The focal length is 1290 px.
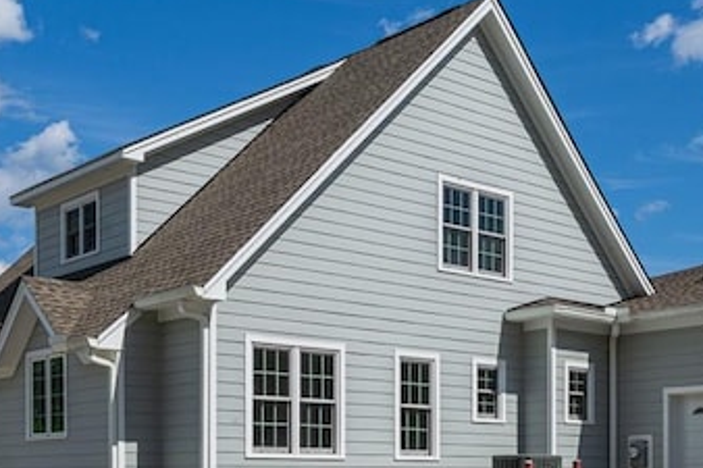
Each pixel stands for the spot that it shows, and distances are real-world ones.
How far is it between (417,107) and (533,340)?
444cm

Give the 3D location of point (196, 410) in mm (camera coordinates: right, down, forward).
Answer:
(-2072, 2366, 17410)

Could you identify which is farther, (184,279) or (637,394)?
(637,394)

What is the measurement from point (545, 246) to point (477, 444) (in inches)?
154

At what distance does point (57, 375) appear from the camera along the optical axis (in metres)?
19.6

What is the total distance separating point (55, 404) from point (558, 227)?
30.2ft

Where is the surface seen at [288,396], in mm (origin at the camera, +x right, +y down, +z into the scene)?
(-897, 2298, 18395)

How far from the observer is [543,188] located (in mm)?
22785

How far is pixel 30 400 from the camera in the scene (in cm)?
2024

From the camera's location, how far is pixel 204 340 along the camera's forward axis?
17346 mm

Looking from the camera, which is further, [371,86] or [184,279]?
[371,86]

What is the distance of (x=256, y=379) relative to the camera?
18.1 meters

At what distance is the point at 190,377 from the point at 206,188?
15.1ft

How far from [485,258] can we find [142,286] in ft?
20.0

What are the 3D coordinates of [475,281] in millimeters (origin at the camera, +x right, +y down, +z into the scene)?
(2035, 786, 21219)

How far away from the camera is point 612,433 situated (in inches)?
882

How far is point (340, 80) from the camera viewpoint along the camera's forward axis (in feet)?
75.9

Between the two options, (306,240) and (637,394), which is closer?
(306,240)

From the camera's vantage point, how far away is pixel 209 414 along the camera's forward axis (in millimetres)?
17202

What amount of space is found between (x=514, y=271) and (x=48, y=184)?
8.15m

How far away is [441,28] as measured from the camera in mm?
21979
